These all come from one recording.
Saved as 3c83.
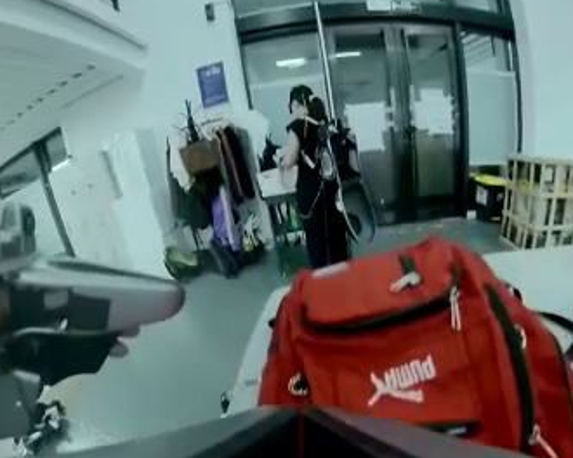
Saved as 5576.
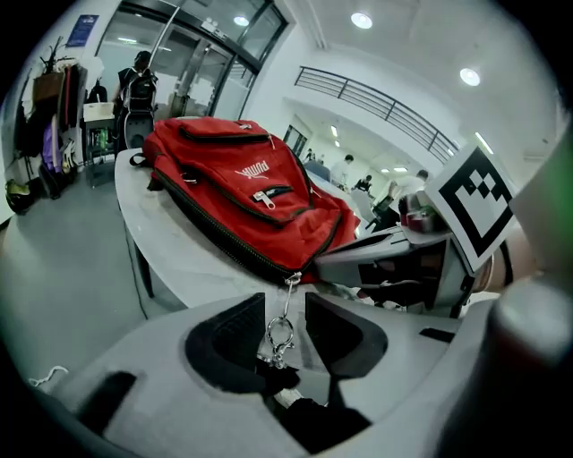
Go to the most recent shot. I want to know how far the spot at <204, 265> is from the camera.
0.11 m.
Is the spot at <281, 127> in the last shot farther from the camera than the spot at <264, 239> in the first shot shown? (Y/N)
Y.
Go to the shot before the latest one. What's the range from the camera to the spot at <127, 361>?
1.57 m.
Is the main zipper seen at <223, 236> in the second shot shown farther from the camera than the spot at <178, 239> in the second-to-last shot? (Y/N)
N.
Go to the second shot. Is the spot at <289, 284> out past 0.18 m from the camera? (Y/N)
N.
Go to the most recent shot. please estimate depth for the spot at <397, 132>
2.61 m.
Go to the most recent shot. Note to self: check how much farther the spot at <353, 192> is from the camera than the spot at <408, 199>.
1.38 m.
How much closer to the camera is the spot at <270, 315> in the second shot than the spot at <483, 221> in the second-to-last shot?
2.79 m.
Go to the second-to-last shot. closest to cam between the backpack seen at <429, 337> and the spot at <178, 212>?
The backpack seen at <429, 337>.
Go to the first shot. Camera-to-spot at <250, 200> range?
2.74 m.
